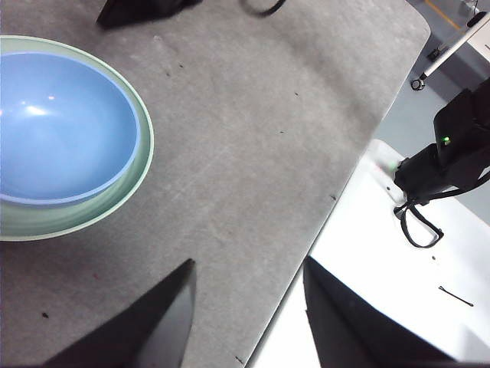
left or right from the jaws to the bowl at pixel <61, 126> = left
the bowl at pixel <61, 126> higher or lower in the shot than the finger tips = higher
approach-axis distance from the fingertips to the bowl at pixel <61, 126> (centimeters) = 21
